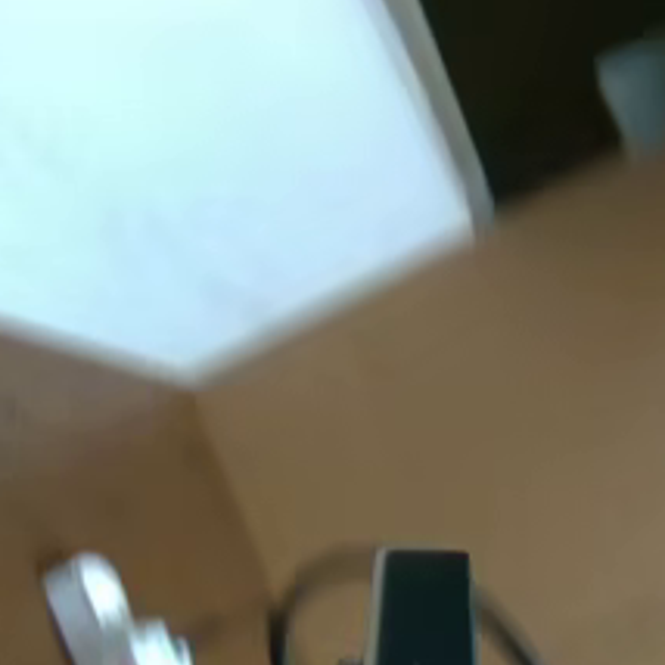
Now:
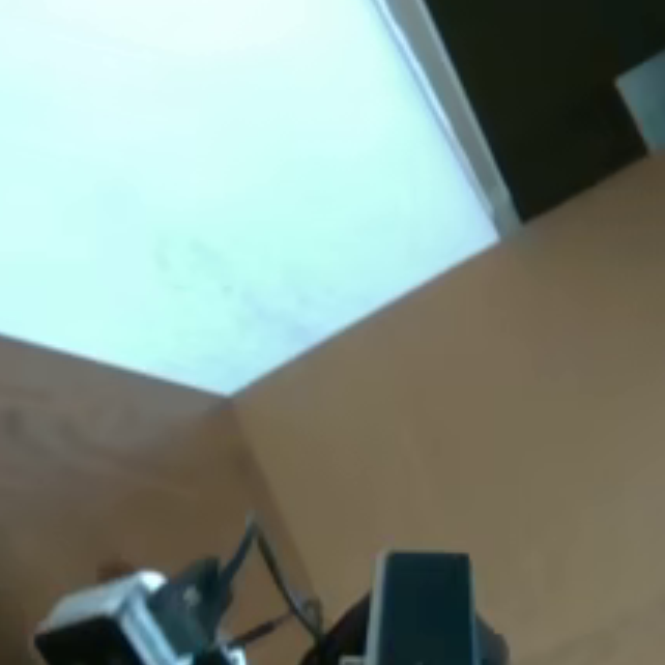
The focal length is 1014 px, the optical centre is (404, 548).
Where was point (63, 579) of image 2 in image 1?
[5, 567]
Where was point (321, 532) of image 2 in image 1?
[280, 525]
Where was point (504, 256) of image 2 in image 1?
[483, 251]
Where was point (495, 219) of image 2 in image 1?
[470, 206]
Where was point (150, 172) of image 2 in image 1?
[105, 138]
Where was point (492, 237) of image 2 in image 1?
[467, 227]
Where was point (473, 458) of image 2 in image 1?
[440, 454]
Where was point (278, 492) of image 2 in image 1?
[236, 482]
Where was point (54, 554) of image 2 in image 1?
out of view
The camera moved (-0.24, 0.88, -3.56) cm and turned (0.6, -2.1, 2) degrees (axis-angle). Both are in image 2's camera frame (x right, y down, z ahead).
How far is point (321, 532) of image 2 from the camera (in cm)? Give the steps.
Same point in image 1: (280, 525)
Lens distortion: small
Without the rotation = (280, 525) rotated by (-0.6, 2.1, -2) degrees = (317, 539)
Disparity in y = 539 - 532 = 7 px, too small to triangulate
Estimated depth ≈ 113.4 cm
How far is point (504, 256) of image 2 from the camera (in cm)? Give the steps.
Same point in image 1: (483, 251)
Lens distortion: small
Without the rotation = (483, 251) rotated by (-0.6, 2.1, -2) degrees = (510, 258)
Disparity in x = 510 - 504 = 6 px, too small to triangulate
Estimated depth ≈ 105.6 cm
